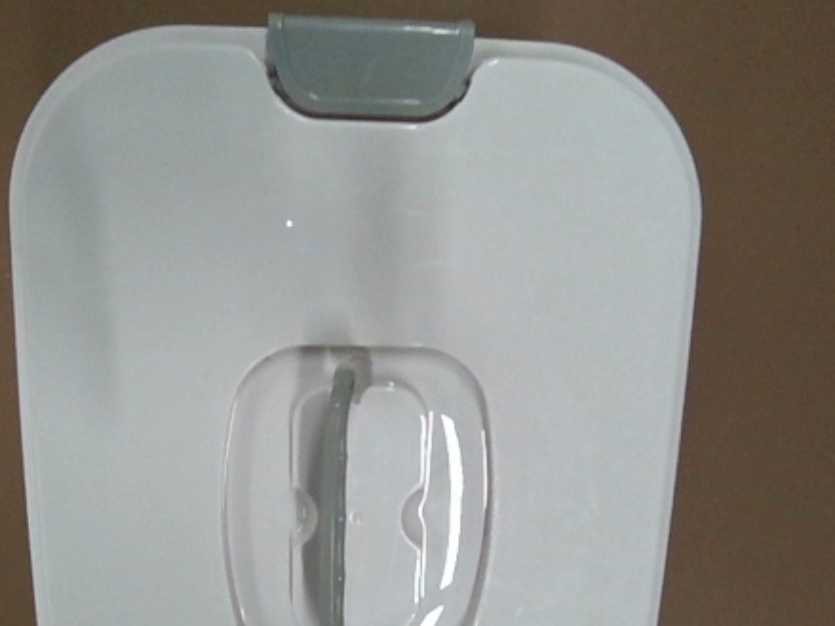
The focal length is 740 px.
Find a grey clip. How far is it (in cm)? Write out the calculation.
Position in the image: (333, 65)
Edge pixels: (269, 64), (469, 72)
Size in the image = sqrt((469 - 269)**2 + (72 - 64)**2) = 200 px
Physical size ~ 6.2 cm
Distance = focal length * physical size / size in the image = 740 * 6.2 / 200 = 22.9 cm
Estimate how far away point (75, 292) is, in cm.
24.2
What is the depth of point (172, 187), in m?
0.235
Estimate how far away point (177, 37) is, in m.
0.227
